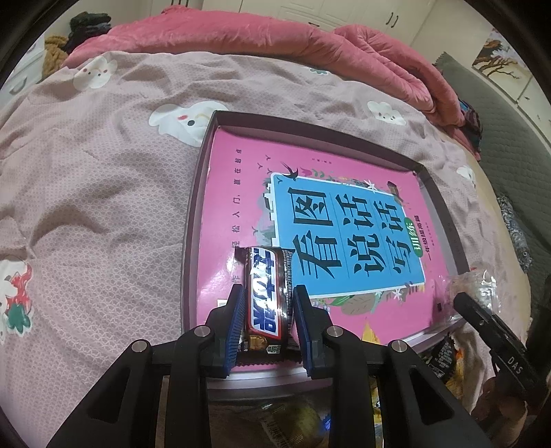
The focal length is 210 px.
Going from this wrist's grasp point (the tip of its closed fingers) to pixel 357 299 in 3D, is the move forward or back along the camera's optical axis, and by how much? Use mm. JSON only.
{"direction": "forward", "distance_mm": 24}

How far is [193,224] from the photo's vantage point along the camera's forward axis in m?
0.13

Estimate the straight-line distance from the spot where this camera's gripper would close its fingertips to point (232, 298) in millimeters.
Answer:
35

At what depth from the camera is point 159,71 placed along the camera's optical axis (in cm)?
20.2

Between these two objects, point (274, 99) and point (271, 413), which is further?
point (274, 99)

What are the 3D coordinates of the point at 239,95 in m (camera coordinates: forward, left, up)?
(0.222, 0.040, 0.175)

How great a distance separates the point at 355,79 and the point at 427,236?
561 mm

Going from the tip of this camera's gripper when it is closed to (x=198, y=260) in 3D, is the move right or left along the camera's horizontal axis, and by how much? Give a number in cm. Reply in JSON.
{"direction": "left", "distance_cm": 4.8}

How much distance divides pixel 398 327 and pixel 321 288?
0.09m

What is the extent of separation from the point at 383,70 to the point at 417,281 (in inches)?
26.64

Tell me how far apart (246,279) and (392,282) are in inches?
5.35

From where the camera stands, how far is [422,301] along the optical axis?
171 mm

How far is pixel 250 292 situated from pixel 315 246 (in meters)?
0.07

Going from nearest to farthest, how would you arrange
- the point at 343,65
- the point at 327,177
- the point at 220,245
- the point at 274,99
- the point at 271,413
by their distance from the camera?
the point at 271,413
the point at 220,245
the point at 327,177
the point at 274,99
the point at 343,65

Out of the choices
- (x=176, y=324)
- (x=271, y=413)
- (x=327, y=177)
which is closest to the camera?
(x=271, y=413)

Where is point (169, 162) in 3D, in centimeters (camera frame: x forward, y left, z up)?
(15.2, 8.3, 6.0)

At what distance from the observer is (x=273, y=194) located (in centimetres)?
18.0

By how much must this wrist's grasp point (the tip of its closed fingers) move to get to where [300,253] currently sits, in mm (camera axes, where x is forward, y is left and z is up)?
(31, -22, 22)

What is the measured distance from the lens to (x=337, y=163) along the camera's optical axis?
0.23 m

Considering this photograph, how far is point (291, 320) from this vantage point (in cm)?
11.7

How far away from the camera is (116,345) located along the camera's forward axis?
8.8 cm

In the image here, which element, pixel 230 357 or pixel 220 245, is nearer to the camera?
pixel 230 357

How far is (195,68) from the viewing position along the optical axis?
222mm

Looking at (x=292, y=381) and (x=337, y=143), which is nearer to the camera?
(x=292, y=381)

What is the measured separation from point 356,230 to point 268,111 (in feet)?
0.58

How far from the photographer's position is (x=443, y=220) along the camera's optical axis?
22.1 cm

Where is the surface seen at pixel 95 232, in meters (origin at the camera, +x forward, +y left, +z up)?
(0.126, 0.140, 0.003)
